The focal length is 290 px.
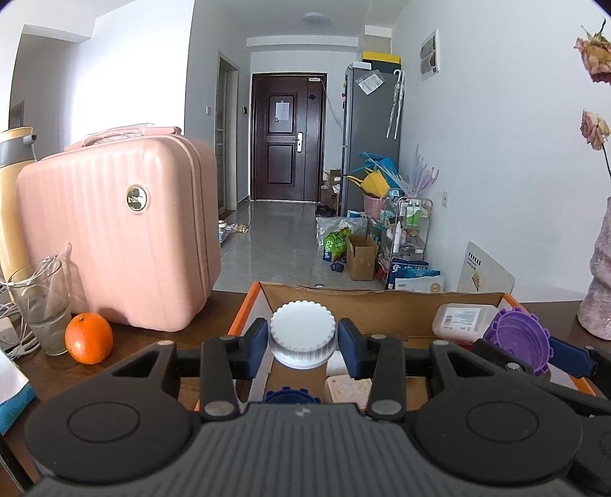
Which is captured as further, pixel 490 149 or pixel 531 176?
pixel 490 149

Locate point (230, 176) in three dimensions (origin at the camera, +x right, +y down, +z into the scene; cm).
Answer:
(-98.3, -104.6, 364.8)

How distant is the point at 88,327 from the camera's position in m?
0.244

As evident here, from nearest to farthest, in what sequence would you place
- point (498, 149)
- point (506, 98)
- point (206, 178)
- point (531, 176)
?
point (206, 178) → point (531, 176) → point (506, 98) → point (498, 149)

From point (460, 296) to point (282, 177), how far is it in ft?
14.358

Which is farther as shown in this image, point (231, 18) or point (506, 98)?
point (231, 18)

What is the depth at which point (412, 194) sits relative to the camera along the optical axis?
198.6 centimetres

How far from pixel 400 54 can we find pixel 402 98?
577mm

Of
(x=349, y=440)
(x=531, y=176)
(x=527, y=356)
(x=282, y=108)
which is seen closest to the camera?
(x=349, y=440)

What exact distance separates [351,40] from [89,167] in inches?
173.81

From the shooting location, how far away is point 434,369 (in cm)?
8.2

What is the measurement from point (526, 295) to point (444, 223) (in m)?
0.852

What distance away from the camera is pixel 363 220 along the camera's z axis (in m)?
2.506

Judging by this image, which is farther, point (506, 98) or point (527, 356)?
point (506, 98)

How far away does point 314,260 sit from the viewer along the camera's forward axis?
8.222ft

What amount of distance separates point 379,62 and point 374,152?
3.243 ft

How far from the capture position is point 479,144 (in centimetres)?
112.7

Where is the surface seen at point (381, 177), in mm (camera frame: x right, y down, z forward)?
(662, -664, 2323)

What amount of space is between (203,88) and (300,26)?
1.813 metres

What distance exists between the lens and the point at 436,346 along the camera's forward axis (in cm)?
9.3

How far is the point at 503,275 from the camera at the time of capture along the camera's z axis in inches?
36.80

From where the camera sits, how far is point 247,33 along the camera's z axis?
3201mm

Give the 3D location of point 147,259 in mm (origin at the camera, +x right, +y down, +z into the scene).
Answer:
(-166, 4, 272)
